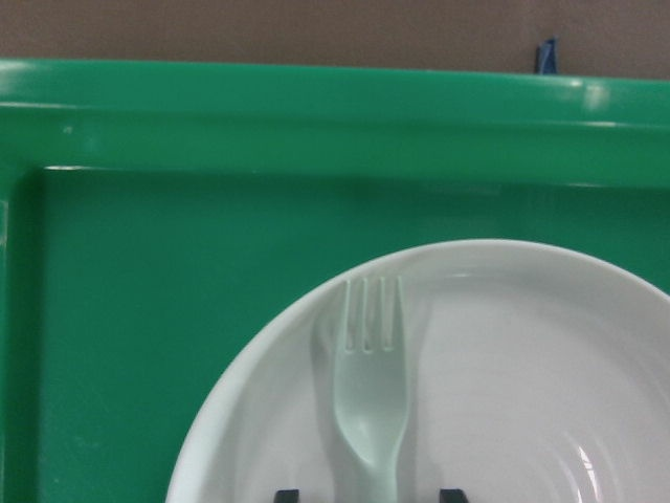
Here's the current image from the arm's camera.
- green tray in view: True
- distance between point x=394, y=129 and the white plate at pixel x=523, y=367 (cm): 8.7
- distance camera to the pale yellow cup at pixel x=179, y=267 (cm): Not in the image
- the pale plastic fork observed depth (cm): 15.3
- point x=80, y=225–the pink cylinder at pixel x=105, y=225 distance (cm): No pink cylinder visible
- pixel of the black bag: Can't see any black bag
